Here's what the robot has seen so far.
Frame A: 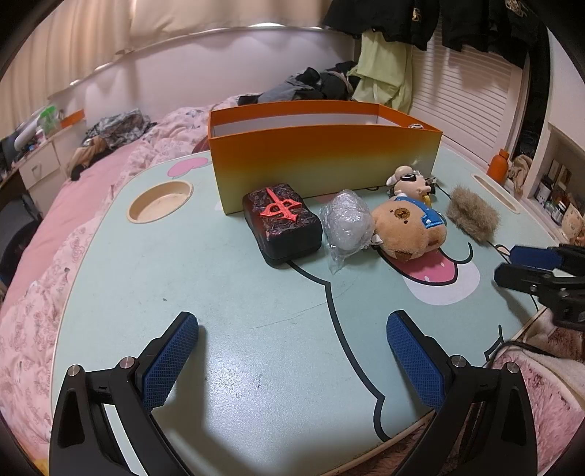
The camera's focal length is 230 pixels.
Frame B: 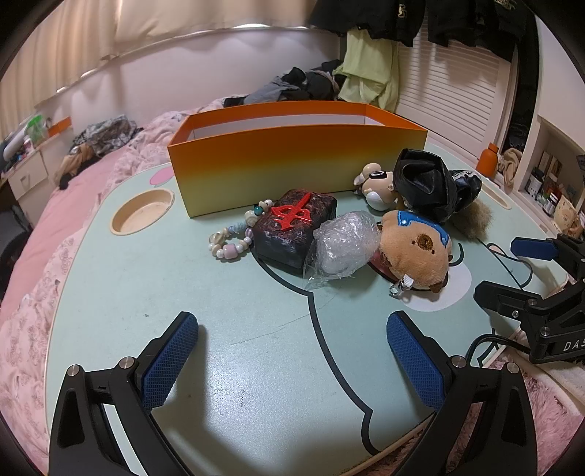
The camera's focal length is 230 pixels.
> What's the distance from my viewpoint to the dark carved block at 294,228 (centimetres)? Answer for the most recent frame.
12.7 cm
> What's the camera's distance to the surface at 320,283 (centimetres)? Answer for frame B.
13.3 cm
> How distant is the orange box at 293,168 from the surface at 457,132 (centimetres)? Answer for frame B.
90.6 cm
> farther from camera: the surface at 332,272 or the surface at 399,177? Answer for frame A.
The surface at 399,177
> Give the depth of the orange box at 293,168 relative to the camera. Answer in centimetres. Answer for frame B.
17.1 cm
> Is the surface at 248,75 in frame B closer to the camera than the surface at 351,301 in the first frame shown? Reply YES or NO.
NO
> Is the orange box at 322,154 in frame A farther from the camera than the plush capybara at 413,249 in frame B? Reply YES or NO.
YES
